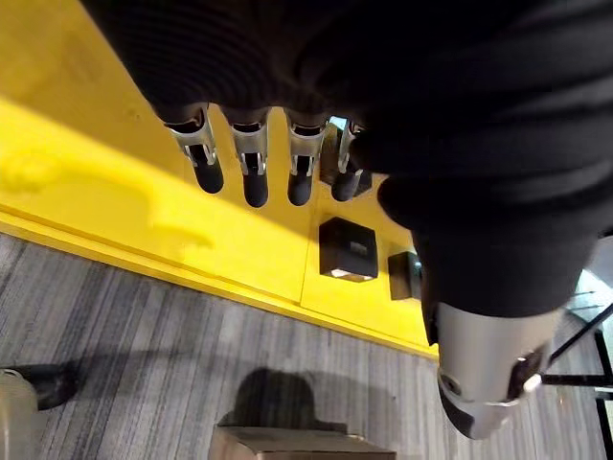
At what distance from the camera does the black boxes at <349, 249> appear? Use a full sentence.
The black boxes at <349, 249> sit 24.1 inches from the camera.

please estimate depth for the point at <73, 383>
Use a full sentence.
In this image, the depth of the point at <73, 383> is roughly 17.9 inches.

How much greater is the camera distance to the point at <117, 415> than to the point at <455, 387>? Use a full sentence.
Relative to the point at <455, 387>, the point at <117, 415> is further back by 14.0 inches.

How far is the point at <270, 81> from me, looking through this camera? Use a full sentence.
As far as I can tell, the point at <270, 81> is 2.8 inches from the camera.

